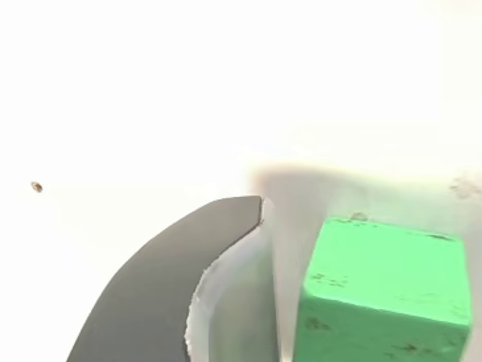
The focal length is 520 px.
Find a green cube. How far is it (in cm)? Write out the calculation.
Position in the image: (383, 315)
Edges: (298, 308), (469, 328)
Apparent span = √((469 - 298)² + (328 - 308)²) = 172 px
Actual span ≈ 3.8 cm
Distance from the camera = focal length × actual span / apparent span = 520 × 3.8 / 172 = 11.5 cm
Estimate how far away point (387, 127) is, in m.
0.136
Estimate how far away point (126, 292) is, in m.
0.088
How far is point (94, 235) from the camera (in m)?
0.184
